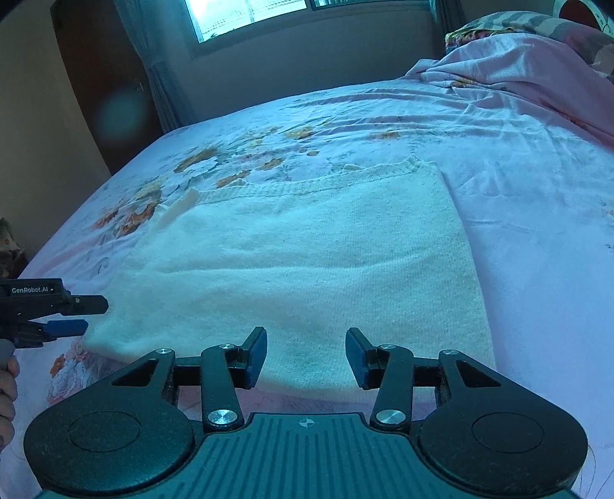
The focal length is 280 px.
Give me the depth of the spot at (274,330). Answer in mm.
Roughly 206 millimeters.
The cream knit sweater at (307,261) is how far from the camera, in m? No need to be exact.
Roughly 0.25 meters.
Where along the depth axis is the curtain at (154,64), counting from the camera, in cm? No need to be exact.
Roughly 137 centimeters.
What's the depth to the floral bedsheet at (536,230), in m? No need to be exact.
Roughly 0.21 meters.
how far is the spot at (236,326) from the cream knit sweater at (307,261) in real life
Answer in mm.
Roughly 82 millimeters.
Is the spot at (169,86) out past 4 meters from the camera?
Nope.
